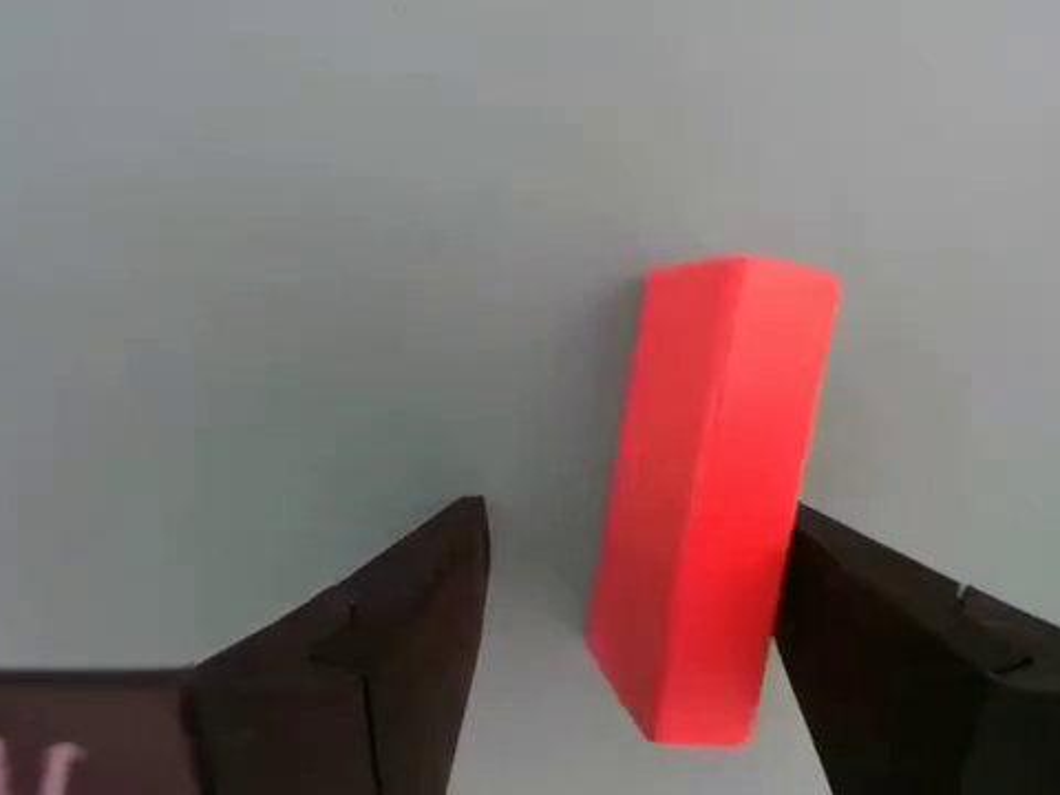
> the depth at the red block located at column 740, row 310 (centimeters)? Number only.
8.4
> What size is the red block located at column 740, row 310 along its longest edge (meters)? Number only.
0.060
